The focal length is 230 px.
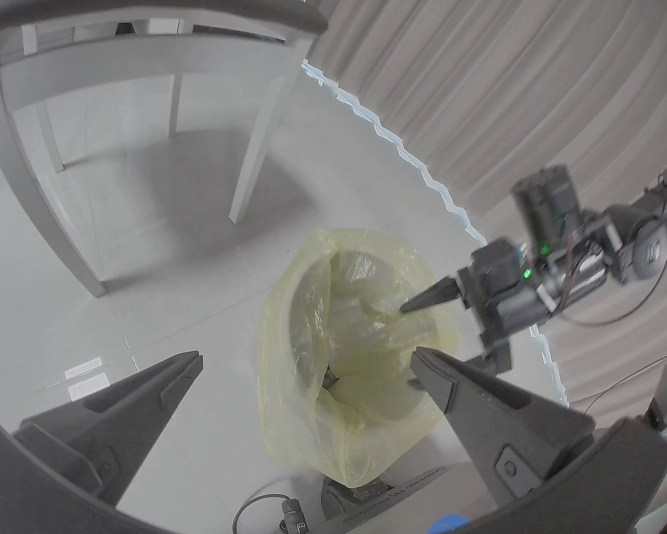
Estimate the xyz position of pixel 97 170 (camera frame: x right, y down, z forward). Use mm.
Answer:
(-565, -222, 350)

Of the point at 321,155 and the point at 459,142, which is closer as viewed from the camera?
the point at 321,155

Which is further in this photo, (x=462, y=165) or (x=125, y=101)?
(x=462, y=165)

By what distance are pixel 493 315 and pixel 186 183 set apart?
630mm

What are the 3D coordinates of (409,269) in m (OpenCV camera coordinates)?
(0.112, 0.005, 0.338)

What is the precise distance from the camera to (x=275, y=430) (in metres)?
0.19

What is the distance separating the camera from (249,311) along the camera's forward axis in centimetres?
43.6

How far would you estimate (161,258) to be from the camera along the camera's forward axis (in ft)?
1.24

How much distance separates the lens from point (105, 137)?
1.261 feet

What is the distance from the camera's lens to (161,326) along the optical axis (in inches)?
13.20

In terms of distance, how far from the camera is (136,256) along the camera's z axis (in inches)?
13.79

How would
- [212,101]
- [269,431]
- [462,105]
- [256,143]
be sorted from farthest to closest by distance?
[462,105] → [212,101] → [256,143] → [269,431]

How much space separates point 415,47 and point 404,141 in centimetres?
58.8

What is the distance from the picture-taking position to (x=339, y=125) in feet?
3.49

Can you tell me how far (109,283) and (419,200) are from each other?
117.7 centimetres

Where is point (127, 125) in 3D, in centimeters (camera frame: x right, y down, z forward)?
(-60.1, -41.1, 43.7)

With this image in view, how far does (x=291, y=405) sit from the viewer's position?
7.36 inches

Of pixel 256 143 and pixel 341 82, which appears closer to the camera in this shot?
pixel 256 143

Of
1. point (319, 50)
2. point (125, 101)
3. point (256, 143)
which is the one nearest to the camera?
point (256, 143)

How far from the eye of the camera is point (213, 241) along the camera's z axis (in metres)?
0.46

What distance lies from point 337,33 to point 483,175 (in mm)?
1362

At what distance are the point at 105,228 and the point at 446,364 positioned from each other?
1.870ft

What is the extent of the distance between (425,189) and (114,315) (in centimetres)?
135.9
